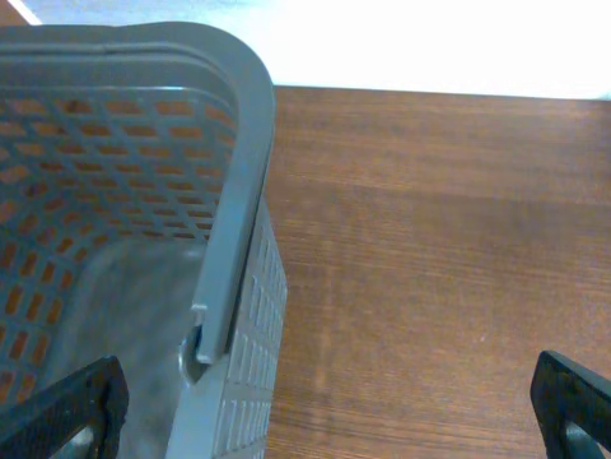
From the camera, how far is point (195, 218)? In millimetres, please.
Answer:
443 millimetres
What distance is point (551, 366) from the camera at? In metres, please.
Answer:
0.084 metres
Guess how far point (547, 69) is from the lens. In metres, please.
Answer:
0.474 metres
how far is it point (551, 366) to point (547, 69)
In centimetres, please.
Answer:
50.8 centimetres
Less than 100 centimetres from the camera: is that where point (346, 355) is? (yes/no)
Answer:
Yes
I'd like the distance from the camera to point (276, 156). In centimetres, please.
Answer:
54.1 centimetres
